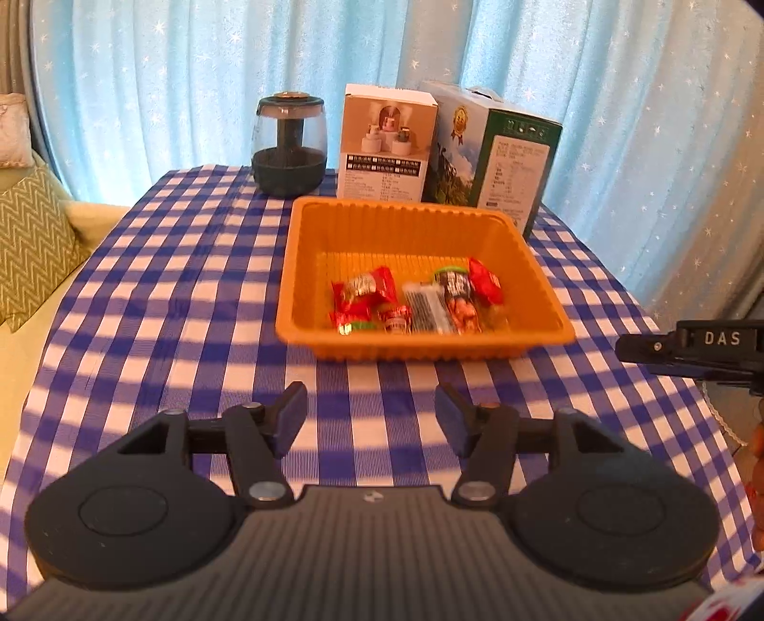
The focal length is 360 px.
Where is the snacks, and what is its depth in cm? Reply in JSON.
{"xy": [420, 299], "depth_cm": 37.1}
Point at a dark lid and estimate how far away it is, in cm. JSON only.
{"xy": [291, 101], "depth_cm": 47.5}
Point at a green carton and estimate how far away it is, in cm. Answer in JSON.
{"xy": [497, 158], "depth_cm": 42.7}
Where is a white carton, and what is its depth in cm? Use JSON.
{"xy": [385, 144], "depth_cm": 48.3}
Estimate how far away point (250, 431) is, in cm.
8.2
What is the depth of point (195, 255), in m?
0.417
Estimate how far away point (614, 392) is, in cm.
32.7
